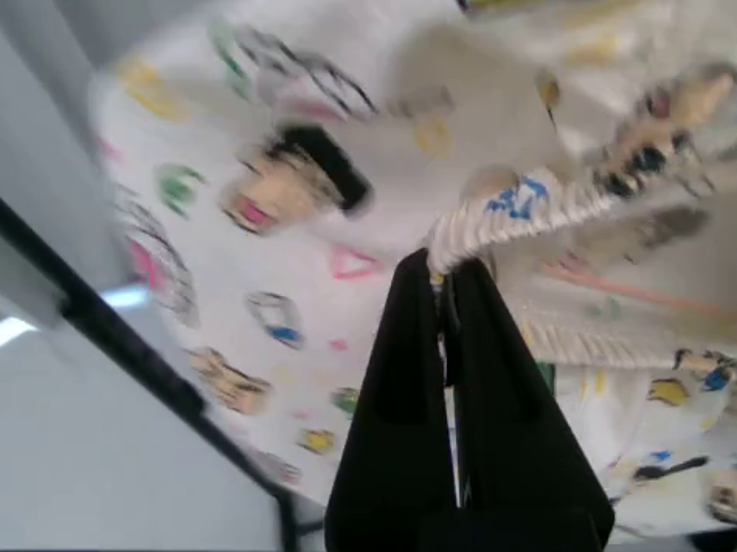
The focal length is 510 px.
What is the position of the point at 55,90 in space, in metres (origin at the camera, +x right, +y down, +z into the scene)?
(-0.614, -0.364, 1.018)

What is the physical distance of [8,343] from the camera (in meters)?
1.377

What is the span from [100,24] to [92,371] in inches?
31.88

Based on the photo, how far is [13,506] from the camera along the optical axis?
1.123 metres

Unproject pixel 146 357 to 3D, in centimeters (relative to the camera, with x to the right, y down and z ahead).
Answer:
(-24.9, 9.2, 58.0)

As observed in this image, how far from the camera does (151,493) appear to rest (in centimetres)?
110.1

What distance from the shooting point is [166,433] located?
3.859ft

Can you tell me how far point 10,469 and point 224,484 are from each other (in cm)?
50.8

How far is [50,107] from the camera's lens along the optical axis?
104.1cm

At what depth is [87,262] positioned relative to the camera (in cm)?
137.0

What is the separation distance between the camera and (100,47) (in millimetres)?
975

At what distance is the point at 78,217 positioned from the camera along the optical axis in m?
1.266

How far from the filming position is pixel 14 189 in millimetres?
1166

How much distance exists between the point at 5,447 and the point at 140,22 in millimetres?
998

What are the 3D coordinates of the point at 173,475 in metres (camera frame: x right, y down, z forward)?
(-0.426, 0.436, 1.120)
